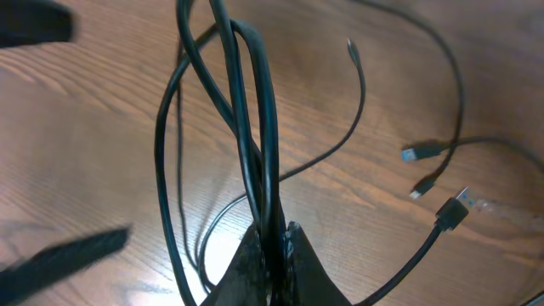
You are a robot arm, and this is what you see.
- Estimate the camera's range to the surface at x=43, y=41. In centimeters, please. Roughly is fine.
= 12
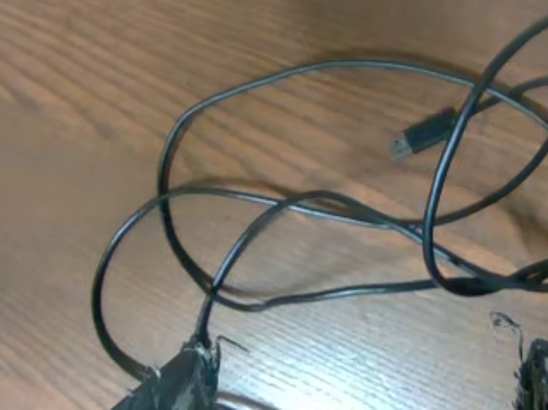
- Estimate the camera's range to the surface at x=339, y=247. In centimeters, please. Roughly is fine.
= 33
